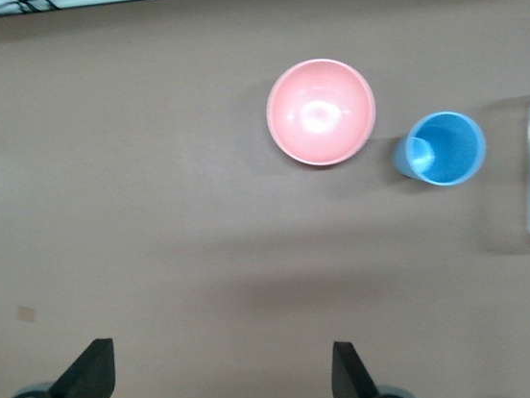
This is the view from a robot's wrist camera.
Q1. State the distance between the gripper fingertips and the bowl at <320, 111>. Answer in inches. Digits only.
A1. 16.7

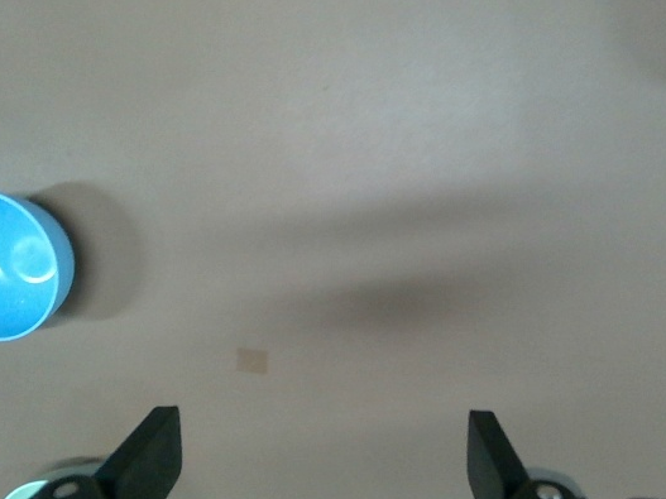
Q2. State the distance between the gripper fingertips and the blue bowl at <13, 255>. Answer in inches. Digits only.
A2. 17.6

